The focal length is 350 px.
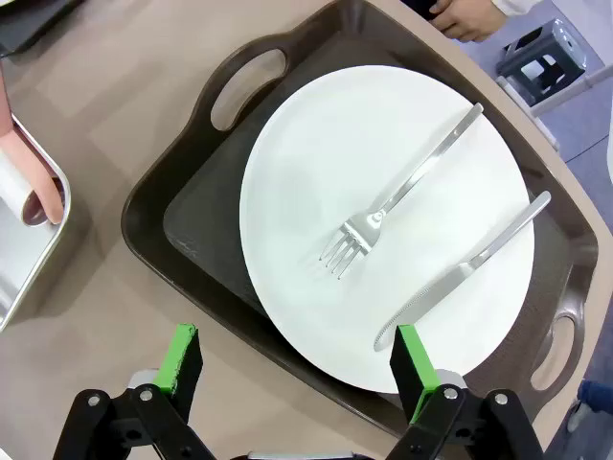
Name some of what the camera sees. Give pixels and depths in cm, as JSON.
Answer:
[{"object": "fork", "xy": [396, 198], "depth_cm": 25.8}, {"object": "knife", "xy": [469, 264], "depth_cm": 26.5}]

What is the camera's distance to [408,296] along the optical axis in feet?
0.838

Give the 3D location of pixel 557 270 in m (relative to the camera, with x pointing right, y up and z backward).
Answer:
(0.264, -0.038, -0.301)

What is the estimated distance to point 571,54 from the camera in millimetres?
990

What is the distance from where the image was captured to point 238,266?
0.784 ft

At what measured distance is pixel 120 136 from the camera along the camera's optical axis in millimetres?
232

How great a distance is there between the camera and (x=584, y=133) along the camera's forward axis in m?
1.525

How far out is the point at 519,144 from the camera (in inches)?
11.64

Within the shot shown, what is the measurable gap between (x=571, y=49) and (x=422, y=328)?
4.968ft

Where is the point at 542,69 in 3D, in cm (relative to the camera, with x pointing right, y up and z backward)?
(107.6, 75.6, -120.9)

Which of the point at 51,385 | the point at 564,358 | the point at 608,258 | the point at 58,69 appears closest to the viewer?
the point at 51,385

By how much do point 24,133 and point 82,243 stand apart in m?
0.091

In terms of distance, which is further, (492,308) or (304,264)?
(492,308)

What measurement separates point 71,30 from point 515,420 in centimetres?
40.4

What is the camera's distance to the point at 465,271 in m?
0.263

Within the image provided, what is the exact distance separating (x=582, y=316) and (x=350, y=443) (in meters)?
0.279

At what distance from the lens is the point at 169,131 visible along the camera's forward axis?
24.0 cm

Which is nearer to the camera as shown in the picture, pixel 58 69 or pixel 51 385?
pixel 51 385
